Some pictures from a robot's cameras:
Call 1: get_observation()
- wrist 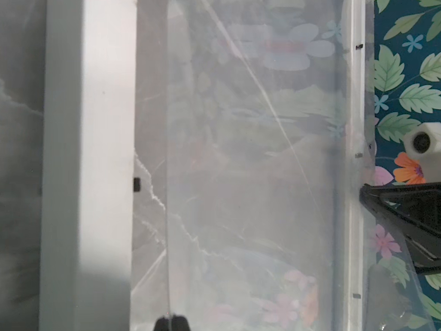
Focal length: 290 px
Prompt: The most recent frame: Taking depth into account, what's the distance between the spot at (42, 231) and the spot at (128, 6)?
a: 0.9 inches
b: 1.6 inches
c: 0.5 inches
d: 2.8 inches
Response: d: 2.8 inches

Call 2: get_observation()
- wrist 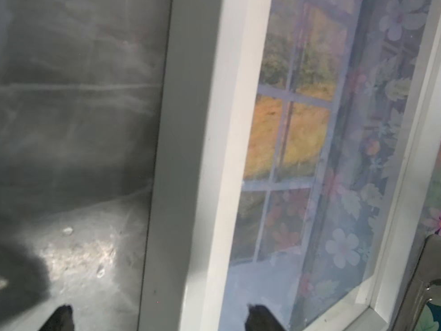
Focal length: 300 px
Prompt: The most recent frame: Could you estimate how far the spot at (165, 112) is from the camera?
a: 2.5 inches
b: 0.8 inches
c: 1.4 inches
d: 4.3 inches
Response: d: 4.3 inches

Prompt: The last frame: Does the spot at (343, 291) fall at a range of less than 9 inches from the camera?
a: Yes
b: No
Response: b: No

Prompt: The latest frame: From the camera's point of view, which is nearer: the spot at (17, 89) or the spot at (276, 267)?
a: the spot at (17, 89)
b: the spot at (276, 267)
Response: a: the spot at (17, 89)

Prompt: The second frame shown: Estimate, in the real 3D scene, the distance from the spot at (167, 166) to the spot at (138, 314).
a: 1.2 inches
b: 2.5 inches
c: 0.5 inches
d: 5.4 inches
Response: b: 2.5 inches

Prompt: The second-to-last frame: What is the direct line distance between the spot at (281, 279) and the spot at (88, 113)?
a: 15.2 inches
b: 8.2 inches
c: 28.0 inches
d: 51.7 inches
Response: b: 8.2 inches

